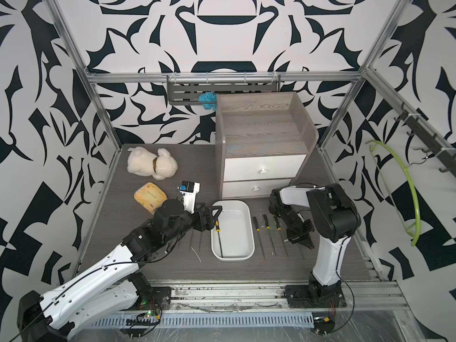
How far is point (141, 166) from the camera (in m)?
1.010
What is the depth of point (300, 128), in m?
0.815
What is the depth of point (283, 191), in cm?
74.1
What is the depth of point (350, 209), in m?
0.556
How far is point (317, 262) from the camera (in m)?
0.654
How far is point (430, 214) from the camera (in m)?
0.658
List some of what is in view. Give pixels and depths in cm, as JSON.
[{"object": "white plush dog toy", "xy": [141, 162], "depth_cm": 99.9}, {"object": "grey hook rail", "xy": [441, 147], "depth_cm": 60.3}, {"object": "green hoop hanger", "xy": [374, 142], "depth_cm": 85.5}, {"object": "teal cloth ball", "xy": [209, 100], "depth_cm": 92.1}]
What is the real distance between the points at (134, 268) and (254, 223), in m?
0.557
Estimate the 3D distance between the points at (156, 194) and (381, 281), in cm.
97.6
